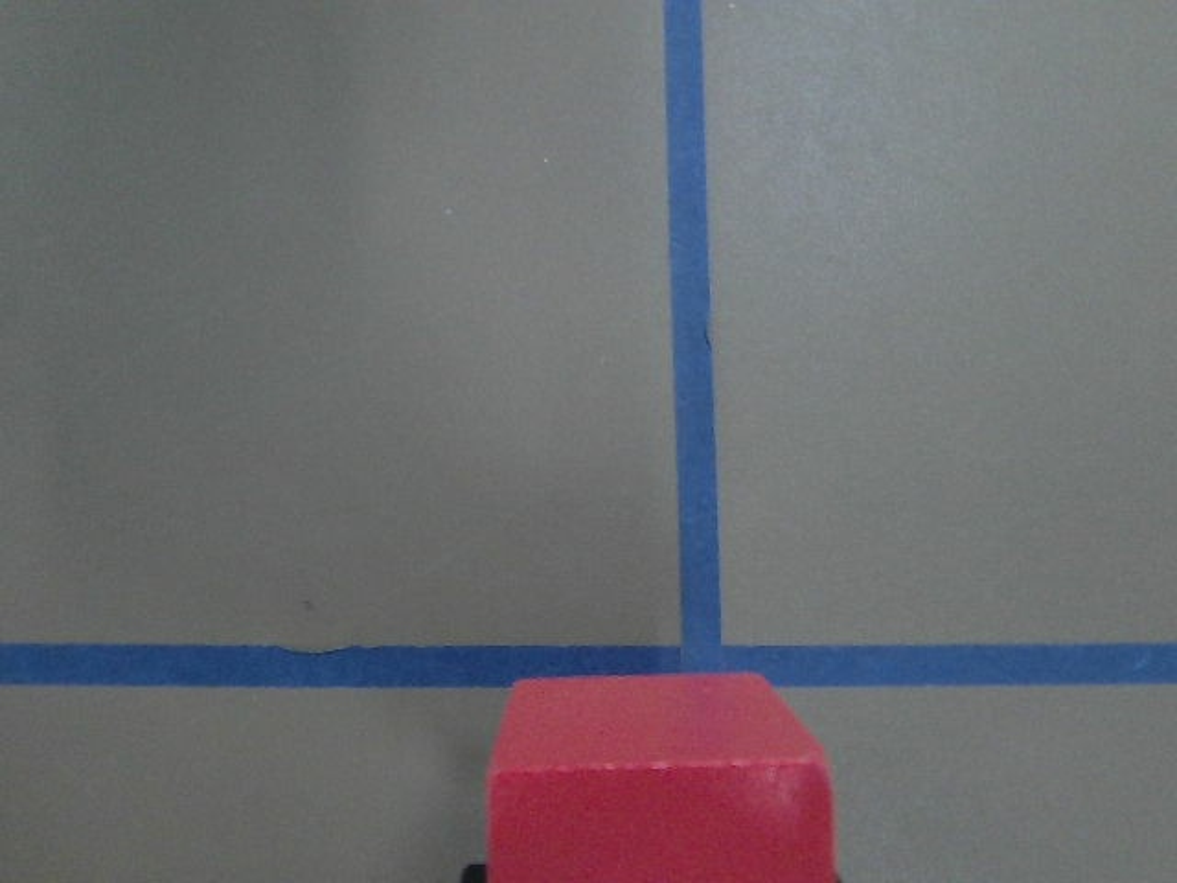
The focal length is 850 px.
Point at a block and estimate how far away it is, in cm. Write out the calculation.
Location: (664, 777)
Opposite edges: (490, 778), (830, 778)
Size in the image = 830 - 490 = 340 px
Real size ≈ 5.1 cm
Depth = focal length · real size / size in the image = 850 · 5.1 / 340 = 12.8 cm
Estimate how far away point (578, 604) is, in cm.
21.3
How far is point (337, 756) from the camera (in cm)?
20.9
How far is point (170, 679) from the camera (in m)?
0.211
